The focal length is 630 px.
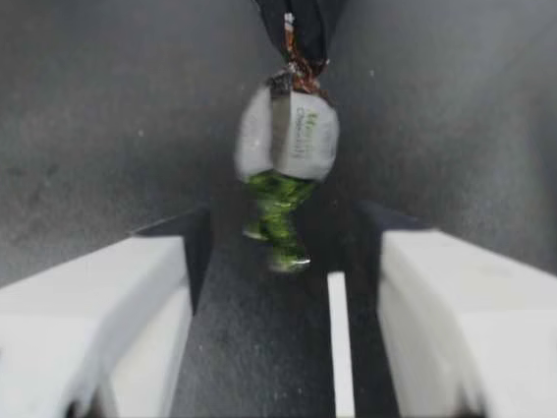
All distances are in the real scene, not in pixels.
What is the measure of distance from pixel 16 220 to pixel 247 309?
16.3cm

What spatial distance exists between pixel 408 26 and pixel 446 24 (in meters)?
0.03

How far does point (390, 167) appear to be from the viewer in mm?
393

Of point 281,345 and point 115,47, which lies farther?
point 115,47

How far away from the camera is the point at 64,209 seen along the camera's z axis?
0.40 meters

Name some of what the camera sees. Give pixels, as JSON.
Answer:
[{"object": "green twist", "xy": [275, 201]}]

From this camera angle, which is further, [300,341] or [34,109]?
[34,109]

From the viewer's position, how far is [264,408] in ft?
1.07

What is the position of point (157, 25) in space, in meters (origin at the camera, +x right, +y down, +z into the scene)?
(-0.090, -0.137, 0.470)

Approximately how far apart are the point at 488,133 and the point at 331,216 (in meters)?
0.12

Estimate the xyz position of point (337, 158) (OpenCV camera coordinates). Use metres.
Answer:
(0.037, -0.032, 0.399)

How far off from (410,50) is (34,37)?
279 mm

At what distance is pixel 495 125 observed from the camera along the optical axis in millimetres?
402

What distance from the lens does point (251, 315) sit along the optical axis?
1.154ft

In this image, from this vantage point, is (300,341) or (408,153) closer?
(300,341)

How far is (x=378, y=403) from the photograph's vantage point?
1.056 ft

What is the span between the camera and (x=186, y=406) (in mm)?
329

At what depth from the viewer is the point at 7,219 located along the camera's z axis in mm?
398
